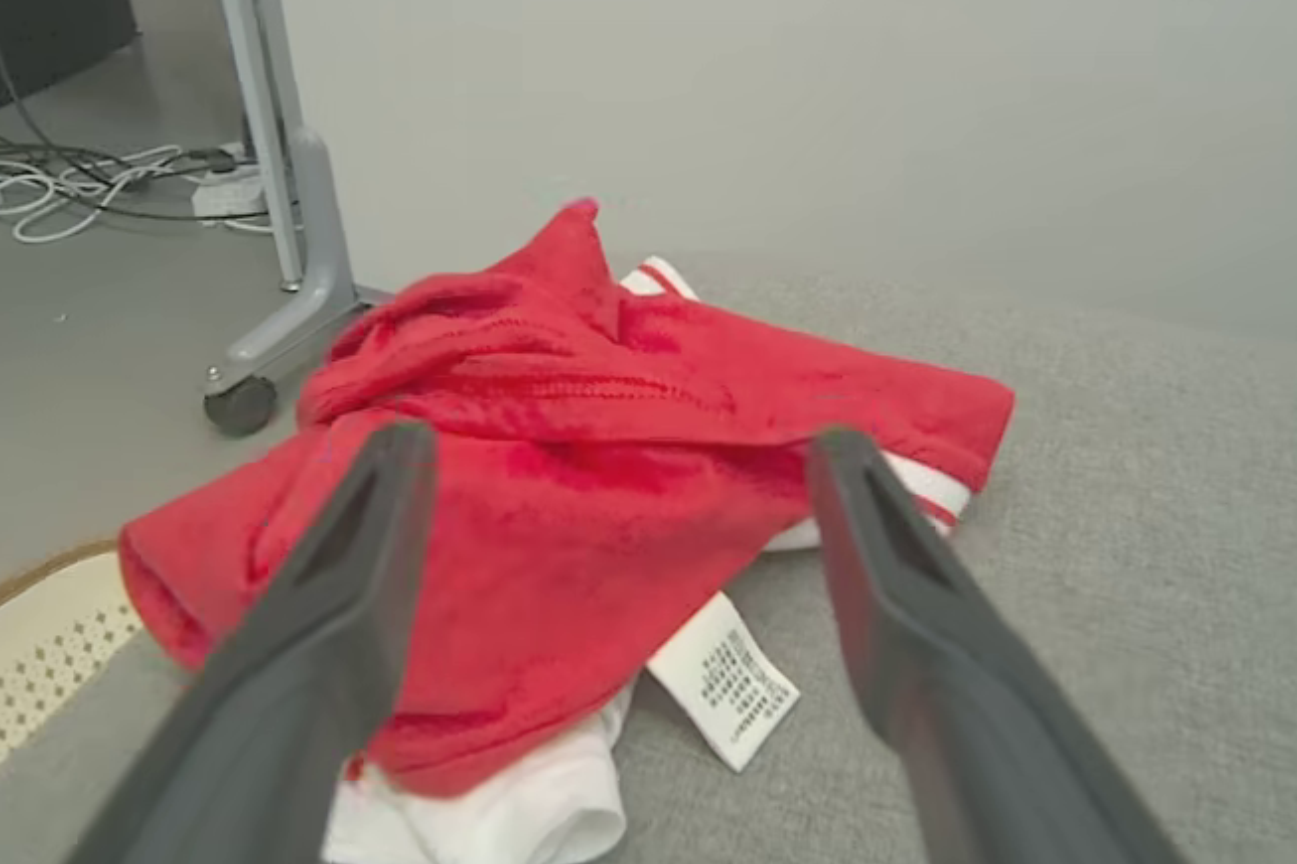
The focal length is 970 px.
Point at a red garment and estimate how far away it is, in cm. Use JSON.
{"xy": [626, 408], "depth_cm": 22.8}
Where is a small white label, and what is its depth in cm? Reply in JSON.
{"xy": [716, 670], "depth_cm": 21.6}
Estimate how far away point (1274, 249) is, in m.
0.616
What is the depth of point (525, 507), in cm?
20.1
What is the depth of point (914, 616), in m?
0.079
